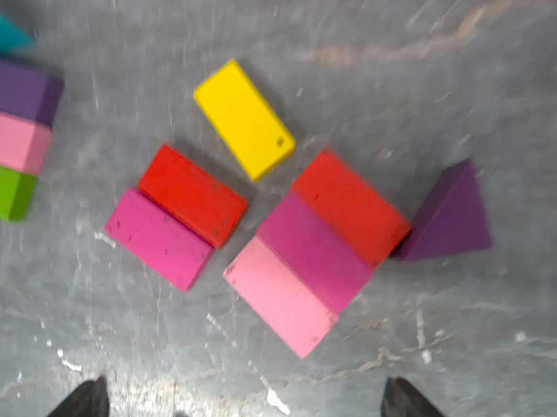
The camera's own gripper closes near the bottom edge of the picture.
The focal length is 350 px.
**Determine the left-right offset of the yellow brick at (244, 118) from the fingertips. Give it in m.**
0.002 m to the left

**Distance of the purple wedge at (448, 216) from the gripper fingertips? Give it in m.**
about 0.129 m

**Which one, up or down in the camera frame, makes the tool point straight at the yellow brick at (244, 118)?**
up

